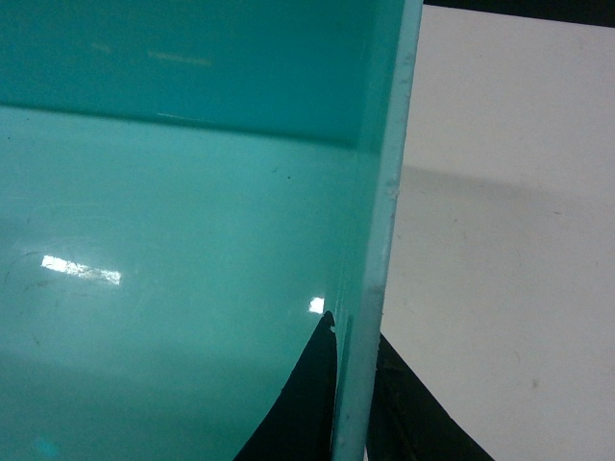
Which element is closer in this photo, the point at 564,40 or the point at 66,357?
the point at 66,357

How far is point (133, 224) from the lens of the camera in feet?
0.56

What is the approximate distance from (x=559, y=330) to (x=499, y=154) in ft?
0.31

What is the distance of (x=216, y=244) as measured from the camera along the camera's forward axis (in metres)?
0.17

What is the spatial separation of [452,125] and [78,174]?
192mm

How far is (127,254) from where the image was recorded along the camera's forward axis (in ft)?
0.55

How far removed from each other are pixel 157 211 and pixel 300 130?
2.93 inches

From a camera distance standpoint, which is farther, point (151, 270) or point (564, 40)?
point (564, 40)

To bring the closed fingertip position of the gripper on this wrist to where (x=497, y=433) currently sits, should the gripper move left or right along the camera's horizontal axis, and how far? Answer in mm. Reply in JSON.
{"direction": "right", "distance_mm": 70}

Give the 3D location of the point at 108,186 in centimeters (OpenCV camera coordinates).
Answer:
(-9.4, -2.5, 17.6)

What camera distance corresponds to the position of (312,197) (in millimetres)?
171

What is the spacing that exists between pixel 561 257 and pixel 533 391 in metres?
0.07

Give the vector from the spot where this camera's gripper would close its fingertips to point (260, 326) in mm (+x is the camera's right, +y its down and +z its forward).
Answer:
(-30, 12, 56)

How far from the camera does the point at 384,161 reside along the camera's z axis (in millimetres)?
68

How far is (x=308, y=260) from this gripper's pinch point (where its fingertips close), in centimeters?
6.5

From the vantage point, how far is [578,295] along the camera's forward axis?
0.18 meters

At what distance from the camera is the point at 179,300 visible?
0.16m

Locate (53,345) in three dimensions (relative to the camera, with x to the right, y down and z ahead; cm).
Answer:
(-10.8, 4.4, 16.0)

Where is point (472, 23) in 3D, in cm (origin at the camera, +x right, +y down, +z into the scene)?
(9.6, -13.1, 22.9)

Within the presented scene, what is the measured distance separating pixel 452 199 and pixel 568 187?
2.41 inches

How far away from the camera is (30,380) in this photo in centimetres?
15.7

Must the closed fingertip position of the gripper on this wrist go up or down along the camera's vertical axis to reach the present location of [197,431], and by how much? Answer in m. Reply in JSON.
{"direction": "down", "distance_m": 0.051}

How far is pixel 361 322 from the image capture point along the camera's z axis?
0.07 m
